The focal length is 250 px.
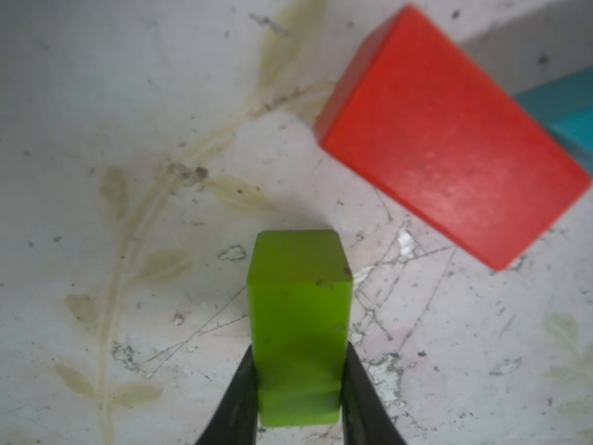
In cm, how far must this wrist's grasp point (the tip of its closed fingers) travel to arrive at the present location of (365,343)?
3.8

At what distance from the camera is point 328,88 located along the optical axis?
0.247 feet

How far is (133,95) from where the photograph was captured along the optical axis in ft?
0.249

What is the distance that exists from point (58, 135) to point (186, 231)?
4.8 centimetres

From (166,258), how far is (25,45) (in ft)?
0.233

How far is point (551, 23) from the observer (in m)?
0.069

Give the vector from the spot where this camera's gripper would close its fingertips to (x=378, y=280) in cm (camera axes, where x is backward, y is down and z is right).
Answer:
(-0.8, -2.6, 3.2)

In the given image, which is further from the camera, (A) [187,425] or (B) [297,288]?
(A) [187,425]

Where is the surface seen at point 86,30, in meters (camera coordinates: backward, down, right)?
(-0.069, -0.050, -0.058)

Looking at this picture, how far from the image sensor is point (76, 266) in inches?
3.93

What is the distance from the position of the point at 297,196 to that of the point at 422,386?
118mm

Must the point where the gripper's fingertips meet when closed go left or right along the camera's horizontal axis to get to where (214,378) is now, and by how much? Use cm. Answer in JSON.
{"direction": "left", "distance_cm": 4.3}

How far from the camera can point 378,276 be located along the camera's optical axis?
10.3cm

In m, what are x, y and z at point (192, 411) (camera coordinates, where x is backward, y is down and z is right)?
(-0.136, 0.094, -0.055)

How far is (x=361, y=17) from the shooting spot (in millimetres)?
68

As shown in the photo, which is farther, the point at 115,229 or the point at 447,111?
the point at 115,229

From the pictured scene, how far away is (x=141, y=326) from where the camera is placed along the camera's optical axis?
112mm

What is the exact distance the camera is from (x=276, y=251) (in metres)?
0.082

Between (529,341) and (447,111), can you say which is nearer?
(447,111)

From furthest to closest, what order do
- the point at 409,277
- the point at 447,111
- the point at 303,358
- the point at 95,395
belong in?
the point at 95,395, the point at 409,277, the point at 303,358, the point at 447,111

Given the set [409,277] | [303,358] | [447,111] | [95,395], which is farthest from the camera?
[95,395]

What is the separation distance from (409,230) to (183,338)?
0.352ft

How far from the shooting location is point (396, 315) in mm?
111

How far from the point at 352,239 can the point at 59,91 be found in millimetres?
104

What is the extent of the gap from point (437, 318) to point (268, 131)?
0.343 ft

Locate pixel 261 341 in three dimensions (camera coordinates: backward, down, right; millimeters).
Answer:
(-76, 33, -11)

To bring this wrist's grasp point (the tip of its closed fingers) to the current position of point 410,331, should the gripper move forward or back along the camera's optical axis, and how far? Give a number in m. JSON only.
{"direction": "forward", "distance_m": 0.019}
